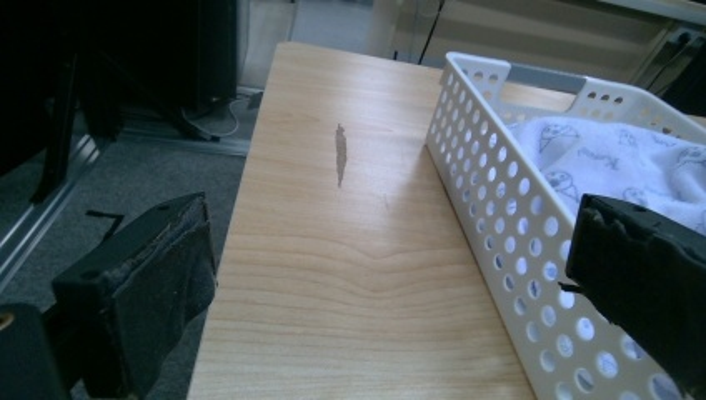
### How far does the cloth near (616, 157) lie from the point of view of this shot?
Roughly 236mm

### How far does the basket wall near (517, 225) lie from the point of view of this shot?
Roughly 195mm

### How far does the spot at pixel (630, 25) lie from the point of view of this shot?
Roughly 1508mm

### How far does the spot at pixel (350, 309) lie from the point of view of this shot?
Roughly 195mm

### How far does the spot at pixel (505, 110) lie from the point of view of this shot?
Roughly 331mm

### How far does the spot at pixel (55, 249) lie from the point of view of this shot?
Roughly 897mm

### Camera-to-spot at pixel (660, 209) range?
Roughly 227mm

